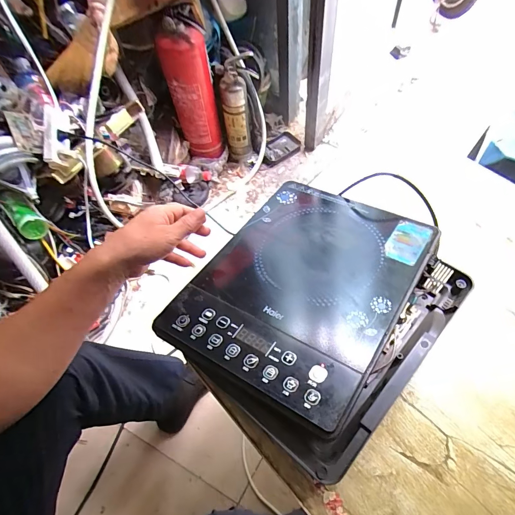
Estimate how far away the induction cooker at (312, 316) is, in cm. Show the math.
Endpoints: (436, 224), (254, 422)
True span: about 38.1 cm
Span in pixels = sqrt((436 - 254)^2 + (422 - 224)^2) = 269 px
Focal length: about 330 px
Distance from the camera = focal length * true span / span in pixels = 330 * 38.1 / 269 = 46.7 cm
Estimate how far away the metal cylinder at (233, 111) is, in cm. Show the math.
Endpoints: (230, 71), (240, 162)
True span: about 33.0 cm
Span in pixels = sqrt((240 - 230)^2 + (162 - 71)^2) = 92 px
Distance from the camera = focal length * true span / span in pixels = 330 * 33.0 / 92 = 118.4 cm
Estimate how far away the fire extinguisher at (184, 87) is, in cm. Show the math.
Endpoints: (175, 18), (200, 159)
True span: about 47.0 cm
Span in pixels = sqrt((200 - 175)^2 + (159 - 18)^2) = 143 px
Distance from the camera = focal length * true span / span in pixels = 330 * 47.0 / 143 = 108.5 cm
